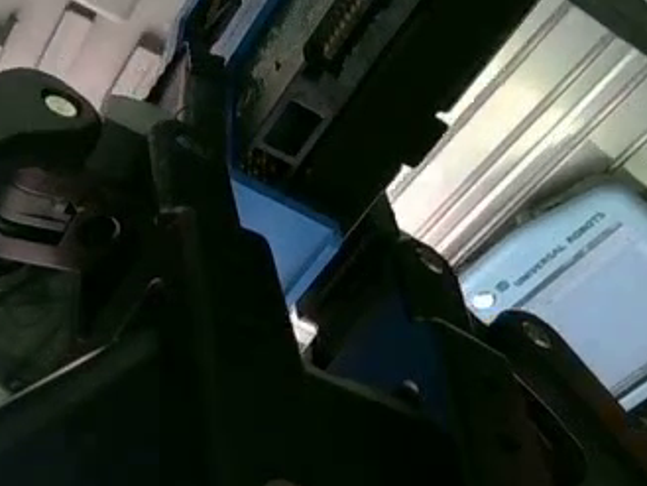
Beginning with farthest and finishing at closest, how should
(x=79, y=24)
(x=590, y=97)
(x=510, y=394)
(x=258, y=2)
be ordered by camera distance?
1. (x=590, y=97)
2. (x=79, y=24)
3. (x=258, y=2)
4. (x=510, y=394)

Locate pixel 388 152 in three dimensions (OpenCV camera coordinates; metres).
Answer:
(0.011, -0.015, 0.132)

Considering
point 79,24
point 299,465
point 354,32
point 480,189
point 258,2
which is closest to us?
point 299,465

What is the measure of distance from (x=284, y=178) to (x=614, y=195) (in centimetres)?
46.8

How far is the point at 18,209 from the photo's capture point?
103mm

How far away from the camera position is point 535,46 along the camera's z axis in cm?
51.5

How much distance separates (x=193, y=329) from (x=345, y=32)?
0.064 meters

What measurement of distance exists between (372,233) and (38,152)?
0.062m

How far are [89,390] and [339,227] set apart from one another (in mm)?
68

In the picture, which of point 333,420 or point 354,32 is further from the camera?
point 354,32

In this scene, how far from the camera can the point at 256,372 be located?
0.081 m

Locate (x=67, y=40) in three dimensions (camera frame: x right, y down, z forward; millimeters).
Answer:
(-154, -122, 450)

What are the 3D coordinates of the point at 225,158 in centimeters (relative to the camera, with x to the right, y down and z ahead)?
(-1.5, -1.3, 11.7)

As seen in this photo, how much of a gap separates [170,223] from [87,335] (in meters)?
0.021

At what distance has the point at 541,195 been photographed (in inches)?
23.32

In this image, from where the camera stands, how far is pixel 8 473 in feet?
0.213

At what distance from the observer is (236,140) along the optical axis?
137mm

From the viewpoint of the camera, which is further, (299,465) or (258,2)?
(258,2)

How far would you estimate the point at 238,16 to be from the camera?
0.537 ft

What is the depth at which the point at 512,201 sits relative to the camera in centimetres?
59.4

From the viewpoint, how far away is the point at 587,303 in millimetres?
621

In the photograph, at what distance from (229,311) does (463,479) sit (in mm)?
31
